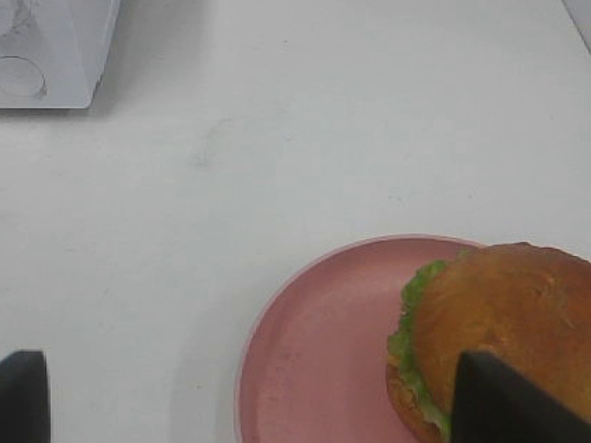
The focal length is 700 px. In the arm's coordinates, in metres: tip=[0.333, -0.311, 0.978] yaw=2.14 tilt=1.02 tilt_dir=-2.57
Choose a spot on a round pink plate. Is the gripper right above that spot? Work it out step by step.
Round pink plate: pixel (317, 428)
Spot straight below the gripper: below the image
Gap right in the image ~ 0.037 m
Gap up in the image ~ 0.087 m
Image right, in the arm's axes = (cos(yaw), sin(yaw)) = (cos(2.14), sin(2.14)) = (-0.539, 0.842)
Image up, in the arm's axes = (-sin(yaw), cos(yaw)) = (-0.842, -0.539)
Move = gap right * image right + gap up * image up = 0.037 * (-0.539, 0.842) + 0.087 * (-0.842, -0.539) = (-0.093, -0.016) m
New position = tip + move = (0.333, -0.311) + (-0.093, -0.016) = (0.240, -0.327) m
Distance to move = sqrt((-0.093)**2 + (-0.016)**2) = 0.094 m
Lined up (within 0.02 m)? 0.094 >= 0.02, so no
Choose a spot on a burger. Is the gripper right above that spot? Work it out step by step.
Burger: pixel (528, 343)
Spot straight below the gripper: below the image
Gap right in the image ~ 0.114 m
Gap up in the image ~ 0.084 m
Image right, in the arm's axes = (cos(yaw), sin(yaw)) = (cos(2.14), sin(2.14)) = (-0.539, 0.842)
Image up, in the arm's axes = (-sin(yaw), cos(yaw)) = (-0.842, -0.539)
Move = gap right * image right + gap up * image up = 0.114 * (-0.539, 0.842) + 0.084 * (-0.842, -0.539) = (-0.132, 0.051) m
New position = tip + move = (0.333, -0.311) + (-0.132, 0.051) = (0.201, -0.260) m
Distance to move = sqrt((-0.132)**2 + 0.051**2) = 0.142 m
Lined up (within 0.02 m)? 0.142 >= 0.02, so no
